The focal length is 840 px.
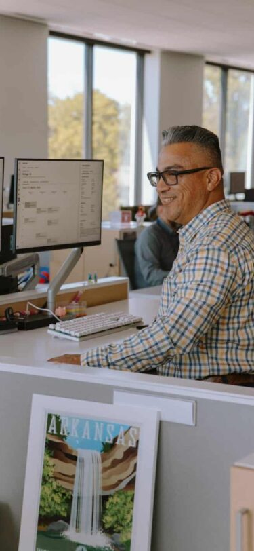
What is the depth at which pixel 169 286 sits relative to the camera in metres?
2.25

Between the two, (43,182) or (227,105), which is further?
(227,105)

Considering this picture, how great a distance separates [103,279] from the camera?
3637 mm

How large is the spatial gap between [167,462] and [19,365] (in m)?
0.47

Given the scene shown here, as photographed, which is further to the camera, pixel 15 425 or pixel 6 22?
pixel 6 22

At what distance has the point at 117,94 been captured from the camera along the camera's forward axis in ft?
35.8

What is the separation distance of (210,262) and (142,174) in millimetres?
9593

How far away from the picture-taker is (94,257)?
248 inches

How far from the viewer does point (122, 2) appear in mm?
7738

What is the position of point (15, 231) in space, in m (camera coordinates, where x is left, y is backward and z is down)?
(0.38, -2.90, -0.15)

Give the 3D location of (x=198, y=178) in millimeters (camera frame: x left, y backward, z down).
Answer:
(-193, -2262, -259)

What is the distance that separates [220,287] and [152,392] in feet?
1.03

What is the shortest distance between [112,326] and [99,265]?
10.9 feet

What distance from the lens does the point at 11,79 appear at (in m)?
8.81

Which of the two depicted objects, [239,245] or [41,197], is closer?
[239,245]

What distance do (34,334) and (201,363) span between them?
2.78ft

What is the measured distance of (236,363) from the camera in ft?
7.21

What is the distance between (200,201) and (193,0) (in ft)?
19.2

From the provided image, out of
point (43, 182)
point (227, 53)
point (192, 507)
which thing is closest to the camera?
point (192, 507)

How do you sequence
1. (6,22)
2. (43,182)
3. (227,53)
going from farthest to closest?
(227,53), (6,22), (43,182)

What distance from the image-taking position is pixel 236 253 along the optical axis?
2.12m

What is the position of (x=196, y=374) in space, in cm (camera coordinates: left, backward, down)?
(-18, -222, 26)

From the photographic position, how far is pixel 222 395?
188cm
